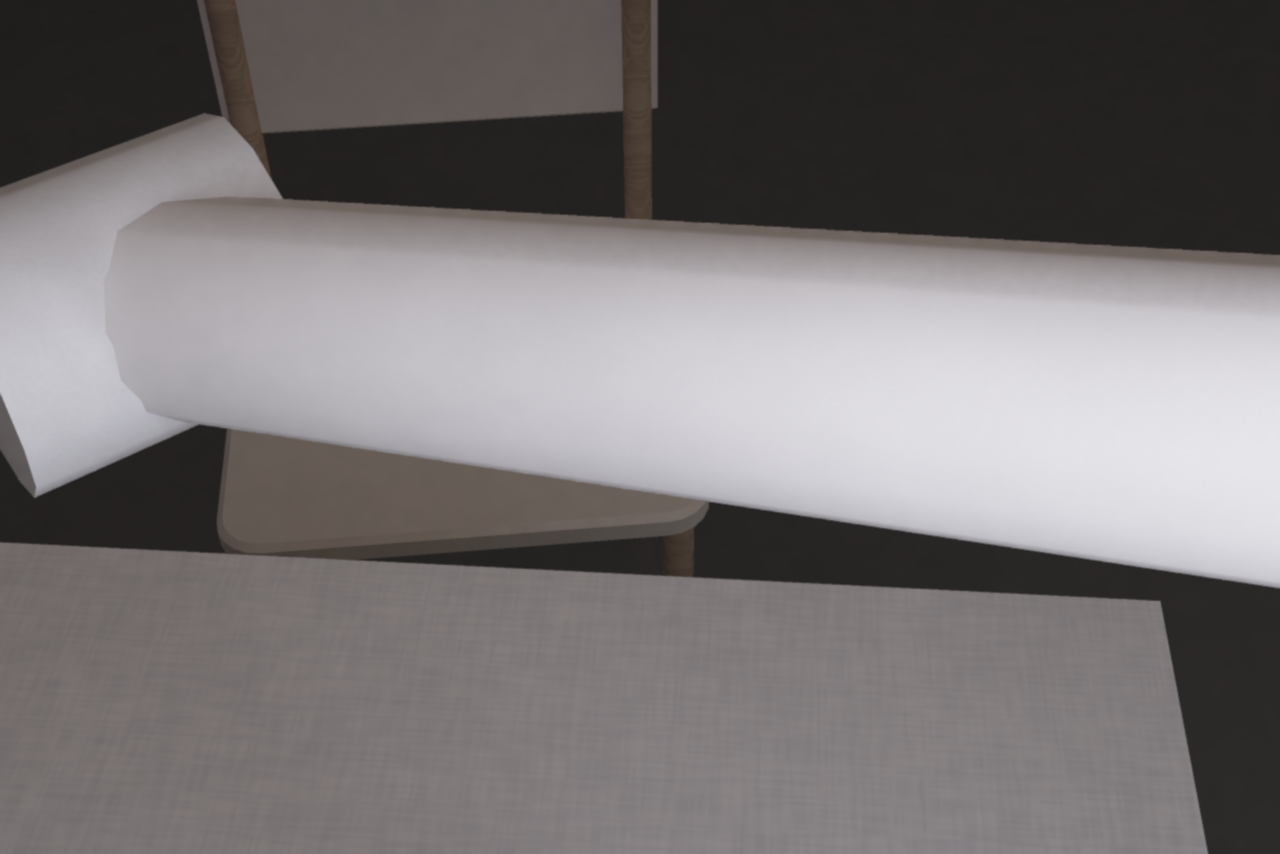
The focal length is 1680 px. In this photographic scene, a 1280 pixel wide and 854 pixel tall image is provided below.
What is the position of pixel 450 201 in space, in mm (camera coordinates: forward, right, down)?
(2565, -290, -345)

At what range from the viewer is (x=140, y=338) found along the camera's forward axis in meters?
0.377

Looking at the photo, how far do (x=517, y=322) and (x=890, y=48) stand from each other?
2.650 meters

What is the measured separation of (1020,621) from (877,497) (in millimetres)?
710

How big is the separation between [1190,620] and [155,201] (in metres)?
1.779

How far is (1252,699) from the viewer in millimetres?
1894

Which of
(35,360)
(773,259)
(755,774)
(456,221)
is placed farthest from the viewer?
(755,774)

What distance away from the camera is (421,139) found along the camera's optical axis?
2682 millimetres

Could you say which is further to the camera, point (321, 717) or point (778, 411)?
point (321, 717)

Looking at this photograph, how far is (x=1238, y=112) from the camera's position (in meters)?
2.716

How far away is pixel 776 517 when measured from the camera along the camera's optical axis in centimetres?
209.7

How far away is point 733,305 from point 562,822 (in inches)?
24.67

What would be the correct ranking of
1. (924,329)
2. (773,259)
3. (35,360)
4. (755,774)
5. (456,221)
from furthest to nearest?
(755,774) → (35,360) → (456,221) → (773,259) → (924,329)

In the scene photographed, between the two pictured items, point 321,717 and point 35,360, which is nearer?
point 35,360

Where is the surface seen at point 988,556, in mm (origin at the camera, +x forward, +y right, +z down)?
(2048, 425, 158)

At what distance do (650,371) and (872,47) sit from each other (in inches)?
104.75

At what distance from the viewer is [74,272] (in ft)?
1.248

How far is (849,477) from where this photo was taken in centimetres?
29.5

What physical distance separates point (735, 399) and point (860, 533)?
5.905 feet

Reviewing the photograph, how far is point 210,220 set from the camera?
0.379m

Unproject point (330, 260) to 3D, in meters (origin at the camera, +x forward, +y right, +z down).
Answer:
(0.353, -0.065, -0.035)

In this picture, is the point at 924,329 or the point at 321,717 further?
the point at 321,717

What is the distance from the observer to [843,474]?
0.295 meters
